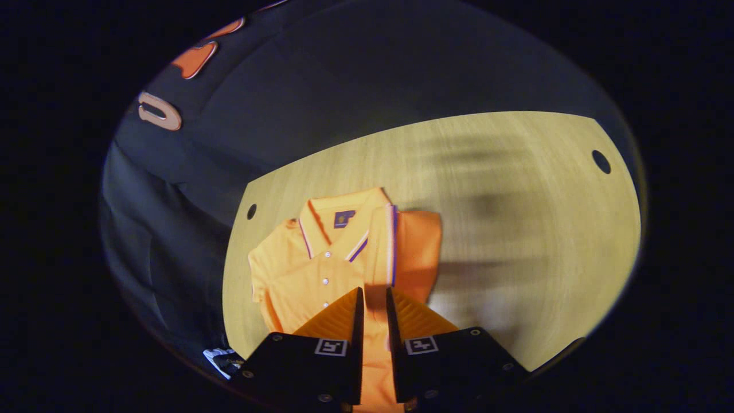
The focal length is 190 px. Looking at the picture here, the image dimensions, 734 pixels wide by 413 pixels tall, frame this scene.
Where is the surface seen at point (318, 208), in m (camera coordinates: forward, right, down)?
(0.304, -0.083, -0.006)

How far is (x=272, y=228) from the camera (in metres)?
0.364

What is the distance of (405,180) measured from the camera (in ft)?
0.841

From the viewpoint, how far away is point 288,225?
32.1 centimetres

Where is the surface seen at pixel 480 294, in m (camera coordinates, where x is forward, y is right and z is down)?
(0.150, 0.119, 0.100)

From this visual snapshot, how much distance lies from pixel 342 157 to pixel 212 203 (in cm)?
59.8

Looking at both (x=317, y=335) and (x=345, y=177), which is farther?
(x=345, y=177)

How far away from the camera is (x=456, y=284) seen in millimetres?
169

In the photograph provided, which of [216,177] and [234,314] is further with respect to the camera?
[216,177]

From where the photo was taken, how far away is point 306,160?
40.7 centimetres

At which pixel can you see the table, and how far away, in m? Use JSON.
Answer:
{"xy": [516, 241], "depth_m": 0.152}

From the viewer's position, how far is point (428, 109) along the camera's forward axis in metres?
0.248

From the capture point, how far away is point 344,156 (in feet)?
1.122

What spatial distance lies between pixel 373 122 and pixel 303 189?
8.05 inches

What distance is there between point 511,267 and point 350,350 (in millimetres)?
183

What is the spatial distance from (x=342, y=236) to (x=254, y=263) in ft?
0.846

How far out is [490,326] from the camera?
0.127 meters

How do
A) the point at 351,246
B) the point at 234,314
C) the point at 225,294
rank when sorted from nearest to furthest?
1. the point at 351,246
2. the point at 234,314
3. the point at 225,294
